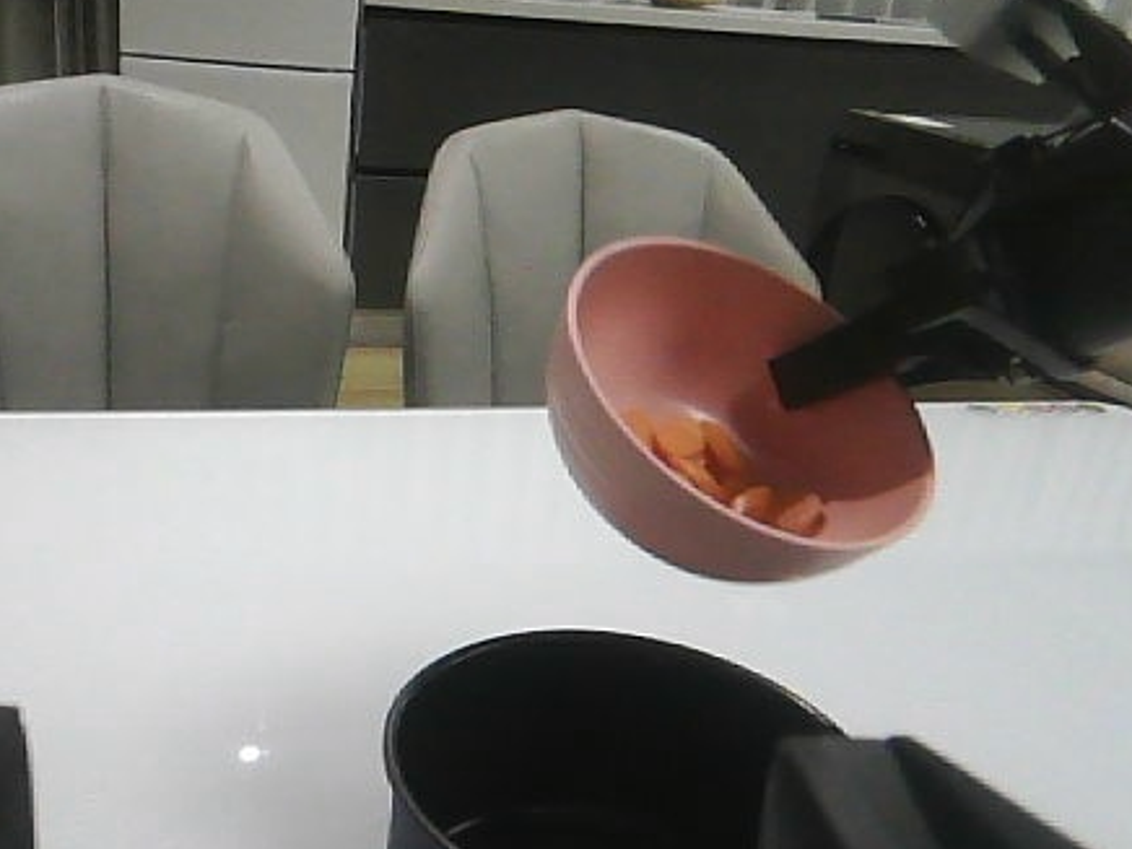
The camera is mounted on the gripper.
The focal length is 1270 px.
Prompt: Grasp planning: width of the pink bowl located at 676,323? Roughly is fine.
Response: Around 13 centimeters

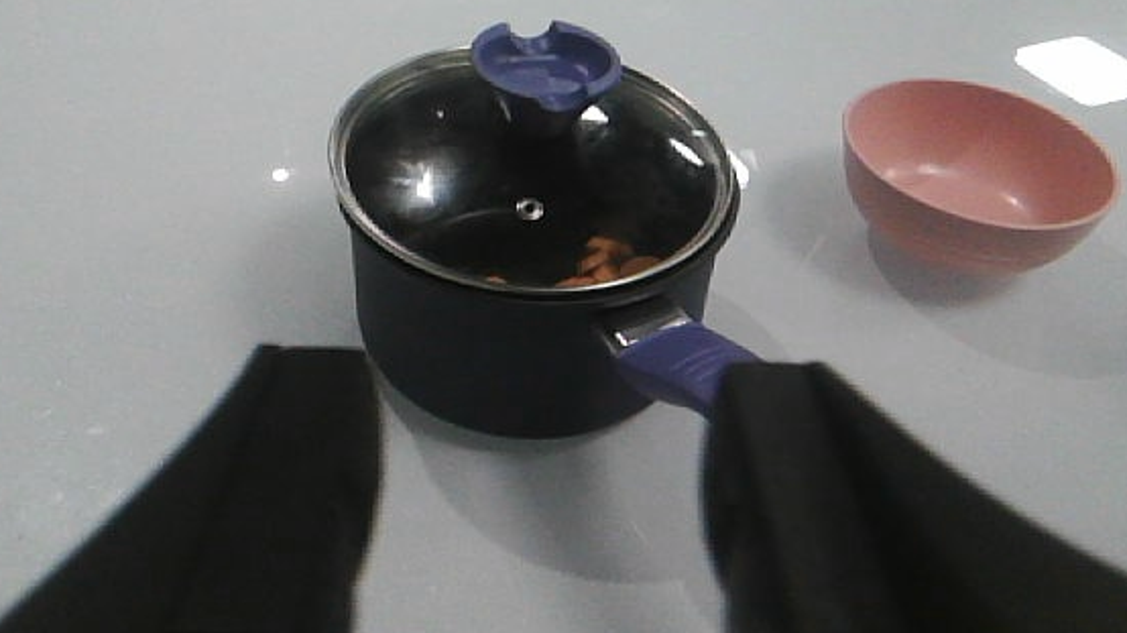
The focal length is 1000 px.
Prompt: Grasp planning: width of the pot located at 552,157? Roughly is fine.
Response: Around 16 centimeters

